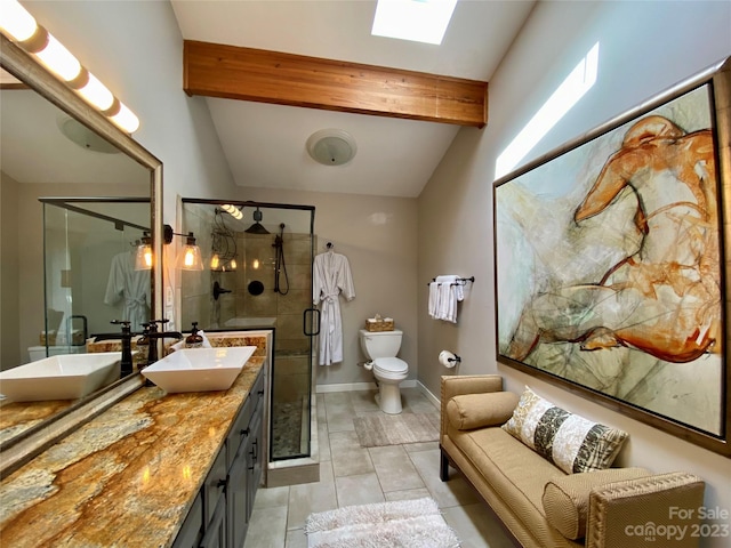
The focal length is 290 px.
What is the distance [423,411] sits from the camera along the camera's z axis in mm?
2979

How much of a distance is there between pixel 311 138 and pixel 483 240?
1844mm

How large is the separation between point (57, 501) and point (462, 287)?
2.51 meters

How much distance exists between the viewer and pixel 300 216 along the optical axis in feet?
8.92

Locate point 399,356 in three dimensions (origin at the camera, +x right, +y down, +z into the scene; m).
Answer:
(0.43, 1.05, 3.65)

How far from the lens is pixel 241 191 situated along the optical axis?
3.35 metres

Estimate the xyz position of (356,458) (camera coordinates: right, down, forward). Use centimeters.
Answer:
(-7, 142, 220)

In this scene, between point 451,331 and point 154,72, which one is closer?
point 154,72

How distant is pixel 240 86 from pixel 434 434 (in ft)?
10.4

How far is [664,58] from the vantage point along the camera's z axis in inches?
45.6

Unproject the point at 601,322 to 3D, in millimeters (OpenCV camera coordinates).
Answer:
(1120, 230, 1361)

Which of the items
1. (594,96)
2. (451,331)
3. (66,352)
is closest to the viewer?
(66,352)

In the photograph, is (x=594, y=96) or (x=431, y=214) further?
(x=431, y=214)

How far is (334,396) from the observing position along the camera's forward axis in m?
3.37

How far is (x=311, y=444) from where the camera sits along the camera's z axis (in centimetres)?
210

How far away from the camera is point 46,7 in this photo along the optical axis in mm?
930

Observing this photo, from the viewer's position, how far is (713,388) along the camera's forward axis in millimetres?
984

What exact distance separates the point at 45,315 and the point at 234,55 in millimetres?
2014

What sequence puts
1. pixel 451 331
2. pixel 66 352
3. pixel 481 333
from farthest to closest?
pixel 451 331, pixel 481 333, pixel 66 352

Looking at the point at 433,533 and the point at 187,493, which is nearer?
the point at 187,493

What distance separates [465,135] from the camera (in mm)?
2615

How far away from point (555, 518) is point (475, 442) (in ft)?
2.01

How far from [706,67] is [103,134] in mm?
2282
